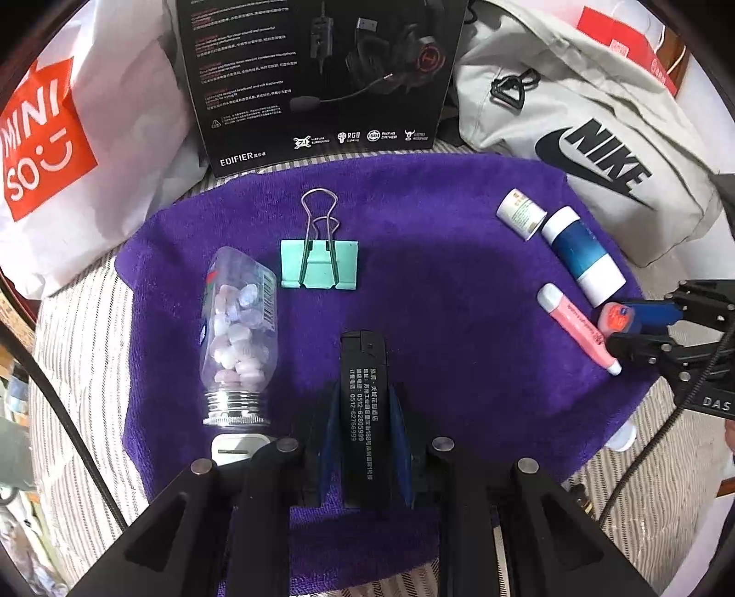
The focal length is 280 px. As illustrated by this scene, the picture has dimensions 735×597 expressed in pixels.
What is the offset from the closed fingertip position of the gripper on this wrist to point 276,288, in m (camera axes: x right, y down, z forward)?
(-0.048, -0.051, 0.020)

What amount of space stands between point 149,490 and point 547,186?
1.090 feet

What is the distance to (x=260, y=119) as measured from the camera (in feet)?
0.550

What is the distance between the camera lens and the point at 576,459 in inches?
4.37

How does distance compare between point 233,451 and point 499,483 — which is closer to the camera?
point 499,483

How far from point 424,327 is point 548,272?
0.116 meters

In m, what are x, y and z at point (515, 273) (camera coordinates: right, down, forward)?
(0.104, -0.031, 0.171)

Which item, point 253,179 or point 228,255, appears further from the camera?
point 253,179

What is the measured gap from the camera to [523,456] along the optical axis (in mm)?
119

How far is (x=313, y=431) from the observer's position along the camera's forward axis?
0.088m

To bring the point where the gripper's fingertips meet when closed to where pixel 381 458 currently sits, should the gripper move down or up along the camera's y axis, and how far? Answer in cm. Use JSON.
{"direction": "down", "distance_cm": 2.3}

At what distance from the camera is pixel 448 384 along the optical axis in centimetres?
13.6

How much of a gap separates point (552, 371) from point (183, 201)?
25.0cm

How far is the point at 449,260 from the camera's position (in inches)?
6.68

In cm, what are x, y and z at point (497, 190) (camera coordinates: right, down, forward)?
(11.0, -10.5, 19.6)

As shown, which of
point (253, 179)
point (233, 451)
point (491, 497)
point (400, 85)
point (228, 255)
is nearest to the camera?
point (491, 497)

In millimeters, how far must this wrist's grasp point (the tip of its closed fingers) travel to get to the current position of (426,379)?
33

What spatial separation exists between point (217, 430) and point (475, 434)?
4.68 inches

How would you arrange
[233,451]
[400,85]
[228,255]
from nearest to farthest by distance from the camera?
1. [233,451]
2. [228,255]
3. [400,85]

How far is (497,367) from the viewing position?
0.464ft

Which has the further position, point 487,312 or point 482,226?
point 482,226

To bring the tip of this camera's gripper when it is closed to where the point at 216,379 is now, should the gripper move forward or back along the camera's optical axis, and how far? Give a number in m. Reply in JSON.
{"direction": "back", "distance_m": 0.031}

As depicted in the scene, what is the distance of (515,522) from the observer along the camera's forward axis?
51 millimetres

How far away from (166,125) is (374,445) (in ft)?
0.781

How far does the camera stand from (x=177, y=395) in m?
0.107

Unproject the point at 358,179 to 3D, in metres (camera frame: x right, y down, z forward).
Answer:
(-0.003, -0.089, 0.166)

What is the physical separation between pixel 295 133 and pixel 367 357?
0.620 feet
